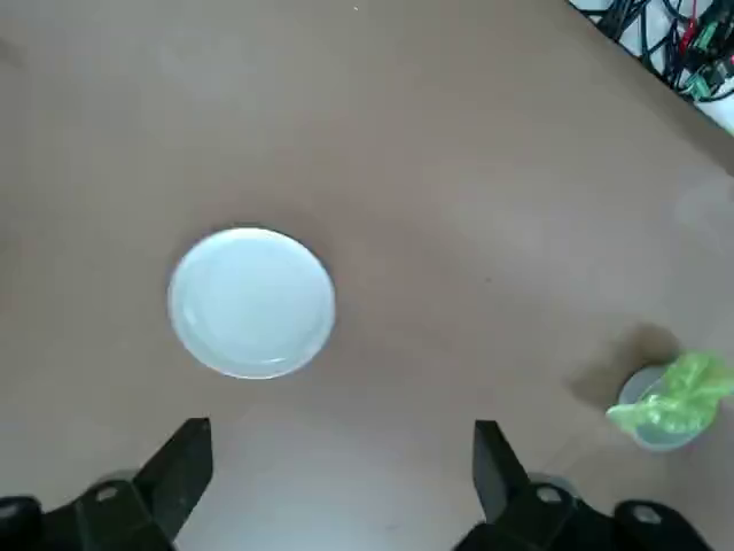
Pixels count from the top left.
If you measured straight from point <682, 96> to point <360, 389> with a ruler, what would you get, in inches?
My estimate is 20.6in.
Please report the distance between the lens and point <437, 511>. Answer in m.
Its depth is about 0.661m.
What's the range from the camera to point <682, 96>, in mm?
Close to 512mm.
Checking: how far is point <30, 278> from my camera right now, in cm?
That's 50.0cm.
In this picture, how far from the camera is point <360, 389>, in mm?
Point <360, 389> sits about 586mm away.
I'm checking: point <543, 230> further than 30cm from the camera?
yes
